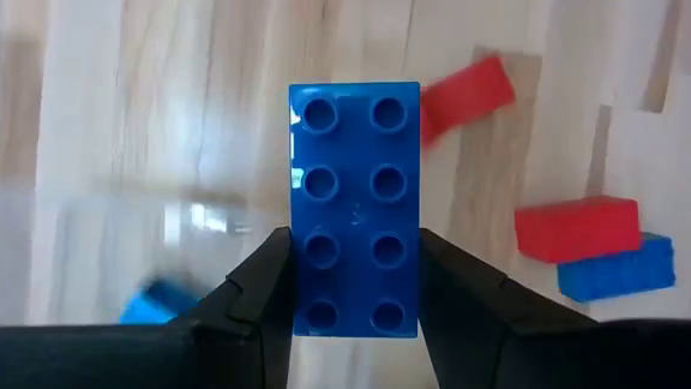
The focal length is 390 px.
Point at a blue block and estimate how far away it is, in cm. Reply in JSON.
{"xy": [355, 154], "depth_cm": 9.1}
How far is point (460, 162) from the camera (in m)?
0.251
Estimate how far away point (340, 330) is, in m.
0.094
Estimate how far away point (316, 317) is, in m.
0.093
